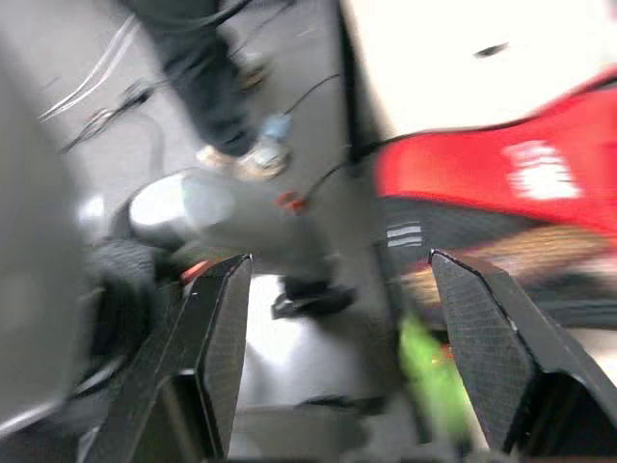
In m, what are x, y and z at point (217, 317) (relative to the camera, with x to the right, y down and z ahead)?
(-0.016, 0.016, 0.070)

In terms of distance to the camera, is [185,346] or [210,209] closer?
[185,346]

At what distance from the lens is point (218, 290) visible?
0.077 metres

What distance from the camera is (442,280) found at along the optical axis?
10.3cm

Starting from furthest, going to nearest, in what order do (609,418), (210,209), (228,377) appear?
(210,209), (228,377), (609,418)

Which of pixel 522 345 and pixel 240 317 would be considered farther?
pixel 240 317

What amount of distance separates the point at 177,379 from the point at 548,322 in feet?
0.219

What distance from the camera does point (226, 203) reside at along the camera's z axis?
354 millimetres

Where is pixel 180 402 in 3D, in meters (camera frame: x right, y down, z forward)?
(-0.020, 0.028, 0.062)

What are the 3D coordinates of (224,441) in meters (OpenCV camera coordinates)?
(-0.015, 0.040, 0.071)

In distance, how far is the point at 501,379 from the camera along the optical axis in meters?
0.070

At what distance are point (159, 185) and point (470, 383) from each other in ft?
1.039

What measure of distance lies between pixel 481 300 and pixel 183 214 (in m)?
0.281

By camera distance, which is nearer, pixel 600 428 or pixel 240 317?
pixel 600 428

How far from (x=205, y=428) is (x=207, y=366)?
1.2cm

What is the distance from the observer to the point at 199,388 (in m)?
0.062

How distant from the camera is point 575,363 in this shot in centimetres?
6.1

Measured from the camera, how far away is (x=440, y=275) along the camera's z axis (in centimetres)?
10.6

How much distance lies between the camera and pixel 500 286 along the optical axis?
0.254 ft

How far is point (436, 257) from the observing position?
11.0cm

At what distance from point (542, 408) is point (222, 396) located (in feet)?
0.182

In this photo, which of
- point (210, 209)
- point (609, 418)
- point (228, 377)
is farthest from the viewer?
point (210, 209)
